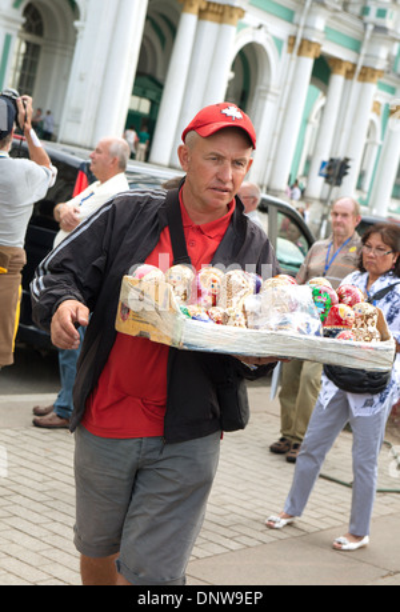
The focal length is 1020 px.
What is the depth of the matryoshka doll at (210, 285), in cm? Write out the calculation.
Edge pixels: (212, 266), (204, 308)
True size ≈ 13.9 cm
Size in the image = √((212 - 204)² + (308 - 266)²) = 43 px
Distance = focal length · true size / size in the image = 1020 · 13.9 / 43 = 329.7 cm
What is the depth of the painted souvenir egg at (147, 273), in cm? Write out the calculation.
Edge pixels: (129, 273), (164, 273)
True size ≈ 11.0 cm
Size in the image = 164 - 129 = 35 px
Distance = focal length · true size / size in the image = 1020 · 11.0 / 35 = 320.6 cm
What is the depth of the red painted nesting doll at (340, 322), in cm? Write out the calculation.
Edge pixels: (336, 304), (336, 337)
True size ≈ 11.8 cm
Size in the image = 337 - 304 = 33 px
Distance = focal length · true size / size in the image = 1020 · 11.8 / 33 = 364.7 cm
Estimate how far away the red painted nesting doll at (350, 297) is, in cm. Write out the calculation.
Edge pixels: (337, 296), (364, 296)
True size ≈ 10.0 cm
Size in the image = 364 - 337 = 27 px
Distance = focal length · true size / size in the image = 1020 · 10.0 / 27 = 377.8 cm
